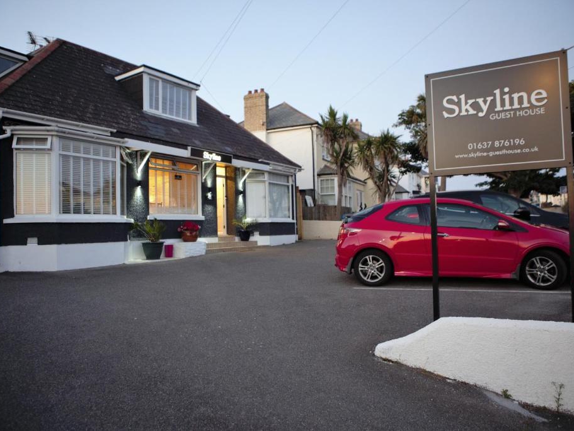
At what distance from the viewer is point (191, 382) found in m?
3.38

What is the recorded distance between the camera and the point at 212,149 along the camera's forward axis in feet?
47.3

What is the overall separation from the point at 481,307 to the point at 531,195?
190 ft

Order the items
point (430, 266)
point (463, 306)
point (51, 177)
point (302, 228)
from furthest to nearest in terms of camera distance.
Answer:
1. point (302, 228)
2. point (51, 177)
3. point (430, 266)
4. point (463, 306)

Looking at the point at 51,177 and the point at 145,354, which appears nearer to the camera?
the point at 145,354

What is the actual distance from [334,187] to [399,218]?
1935 cm

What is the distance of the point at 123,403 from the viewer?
9.91 ft

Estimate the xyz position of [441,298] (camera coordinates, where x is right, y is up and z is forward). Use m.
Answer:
(2.37, -1.26, 6.10)

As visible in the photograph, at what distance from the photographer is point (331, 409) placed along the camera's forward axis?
3032 mm

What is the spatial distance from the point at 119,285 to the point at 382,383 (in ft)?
18.7

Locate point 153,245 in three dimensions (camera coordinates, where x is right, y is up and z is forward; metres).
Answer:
(-3.93, -0.89, 11.72)

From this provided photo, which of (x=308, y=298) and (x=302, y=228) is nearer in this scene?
(x=308, y=298)

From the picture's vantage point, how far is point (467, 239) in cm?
675

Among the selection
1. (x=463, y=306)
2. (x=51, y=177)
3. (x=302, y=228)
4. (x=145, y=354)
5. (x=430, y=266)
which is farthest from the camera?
(x=302, y=228)

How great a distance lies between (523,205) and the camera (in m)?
9.04

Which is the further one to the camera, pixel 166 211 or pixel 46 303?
pixel 166 211

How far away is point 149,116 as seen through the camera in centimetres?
1377

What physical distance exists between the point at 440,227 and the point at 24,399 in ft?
20.2

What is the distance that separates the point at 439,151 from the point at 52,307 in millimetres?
5608

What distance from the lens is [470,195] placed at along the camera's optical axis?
929 cm

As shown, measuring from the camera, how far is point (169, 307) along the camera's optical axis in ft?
19.1

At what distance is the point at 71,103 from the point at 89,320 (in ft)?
27.1

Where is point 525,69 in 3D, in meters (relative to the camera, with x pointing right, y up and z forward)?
(2.43, 1.49, 4.07)
